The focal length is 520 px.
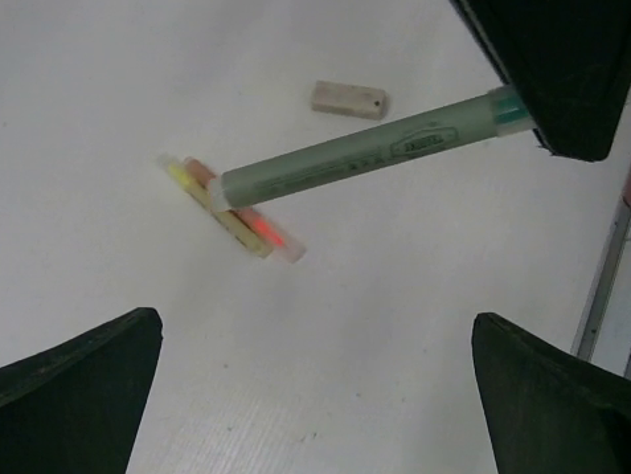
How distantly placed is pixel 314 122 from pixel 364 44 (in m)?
0.079

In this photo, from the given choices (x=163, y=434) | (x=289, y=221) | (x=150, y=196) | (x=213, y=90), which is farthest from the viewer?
(x=213, y=90)

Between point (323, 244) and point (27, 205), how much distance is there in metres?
0.244

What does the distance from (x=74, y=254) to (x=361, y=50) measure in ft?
0.882

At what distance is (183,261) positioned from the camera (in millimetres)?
369

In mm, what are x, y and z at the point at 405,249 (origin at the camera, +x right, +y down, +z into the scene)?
(60, 8, 340)

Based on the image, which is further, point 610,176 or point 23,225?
point 23,225

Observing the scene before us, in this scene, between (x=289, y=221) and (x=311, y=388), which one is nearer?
(x=311, y=388)

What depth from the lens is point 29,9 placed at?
507 mm

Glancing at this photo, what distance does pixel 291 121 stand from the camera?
399mm

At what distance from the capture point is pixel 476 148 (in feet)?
1.178

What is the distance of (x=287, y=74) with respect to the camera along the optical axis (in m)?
0.416

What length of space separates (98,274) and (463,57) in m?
0.314

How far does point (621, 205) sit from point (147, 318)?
0.309 metres

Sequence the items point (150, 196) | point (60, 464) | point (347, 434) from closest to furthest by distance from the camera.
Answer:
point (60, 464) → point (347, 434) → point (150, 196)

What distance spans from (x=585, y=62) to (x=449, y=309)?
8.95 inches

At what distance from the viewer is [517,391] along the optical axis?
0.357 feet

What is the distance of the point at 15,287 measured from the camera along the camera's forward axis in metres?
0.389

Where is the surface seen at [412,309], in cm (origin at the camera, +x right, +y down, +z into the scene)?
(6.1, 4.6, 32.4)

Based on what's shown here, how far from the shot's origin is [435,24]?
0.407 m

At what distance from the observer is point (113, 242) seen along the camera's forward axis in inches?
15.22

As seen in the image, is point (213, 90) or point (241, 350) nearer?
point (241, 350)

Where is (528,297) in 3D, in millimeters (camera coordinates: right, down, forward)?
(132, 37, 313)
